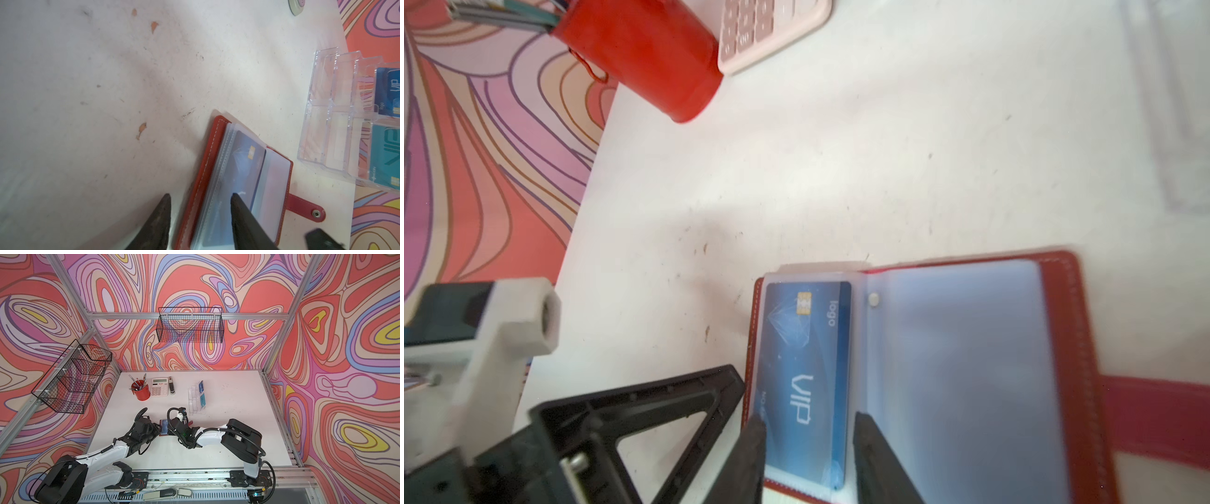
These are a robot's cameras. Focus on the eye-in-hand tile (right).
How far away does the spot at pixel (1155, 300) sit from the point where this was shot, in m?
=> ~0.103 metres
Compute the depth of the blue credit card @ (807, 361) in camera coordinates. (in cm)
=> ~15.7 centimetres
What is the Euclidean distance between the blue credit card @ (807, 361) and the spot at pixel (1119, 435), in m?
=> ~0.116 metres
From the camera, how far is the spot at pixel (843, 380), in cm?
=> ~14.5 centimetres
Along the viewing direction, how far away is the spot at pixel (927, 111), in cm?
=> ~17.0 centimetres
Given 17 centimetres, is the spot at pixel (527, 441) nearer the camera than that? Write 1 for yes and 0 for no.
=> 1
